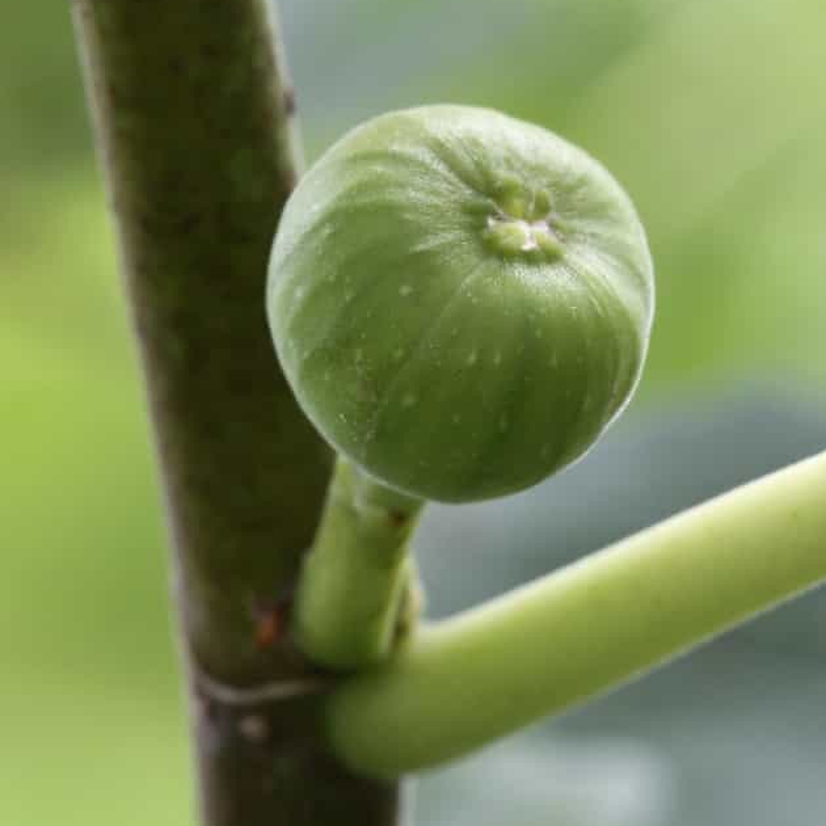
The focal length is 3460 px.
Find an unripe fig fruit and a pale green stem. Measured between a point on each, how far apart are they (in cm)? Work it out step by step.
Unripe fig fruit: pixel (460, 300), depth: about 19.7 cm
Pale green stem: pixel (355, 572), depth: about 23.1 cm
Gap in the image plane: about 1.9 cm
Depth gap = 23.1 - 19.7 = 3.4 cm
Straight-line distance = sqrt(gap in the image plane^2 + depth gap^2) = sqrt(1.9^2 + 3.4^2) = 3.9 cm
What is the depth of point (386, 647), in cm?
24.0
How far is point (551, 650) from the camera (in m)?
0.230
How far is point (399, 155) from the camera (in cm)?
20.0
